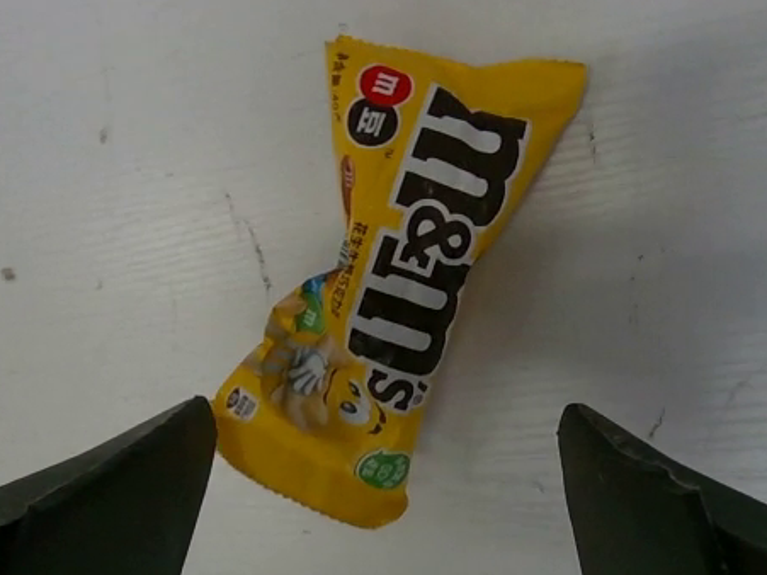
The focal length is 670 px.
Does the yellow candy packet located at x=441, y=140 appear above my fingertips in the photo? Yes.
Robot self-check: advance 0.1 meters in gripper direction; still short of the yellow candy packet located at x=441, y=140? No
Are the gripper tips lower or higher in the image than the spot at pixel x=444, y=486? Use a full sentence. The gripper tips are higher in the image.
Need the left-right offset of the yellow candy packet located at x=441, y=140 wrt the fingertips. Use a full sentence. The left/right displacement of the yellow candy packet located at x=441, y=140 relative to the tool tip is 0.012 meters right.
